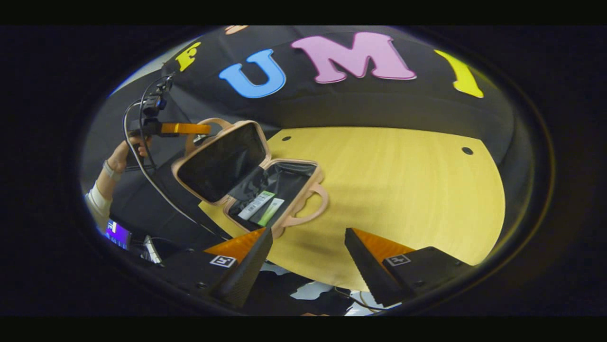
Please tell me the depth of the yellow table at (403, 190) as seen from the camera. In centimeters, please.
I'd say 35 cm.

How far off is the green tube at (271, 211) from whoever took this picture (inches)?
Roughly 18 in.

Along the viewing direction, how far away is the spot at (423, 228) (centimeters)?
Roughly 25 cm.

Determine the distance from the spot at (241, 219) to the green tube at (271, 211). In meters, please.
About 0.10 m apart.

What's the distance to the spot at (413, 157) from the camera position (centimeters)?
It's about 42 cm away.

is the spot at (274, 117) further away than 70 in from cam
No.

